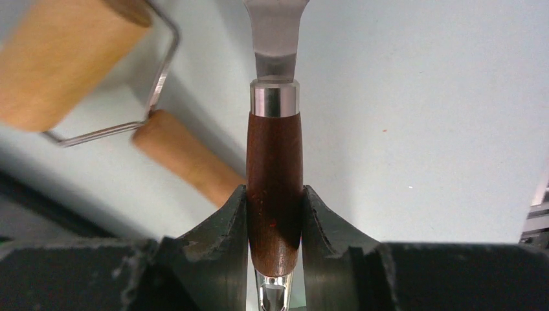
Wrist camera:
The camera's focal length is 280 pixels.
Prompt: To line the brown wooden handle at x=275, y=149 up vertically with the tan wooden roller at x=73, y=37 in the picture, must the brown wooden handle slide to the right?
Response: No.

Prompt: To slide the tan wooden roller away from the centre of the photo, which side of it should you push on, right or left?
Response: Right.

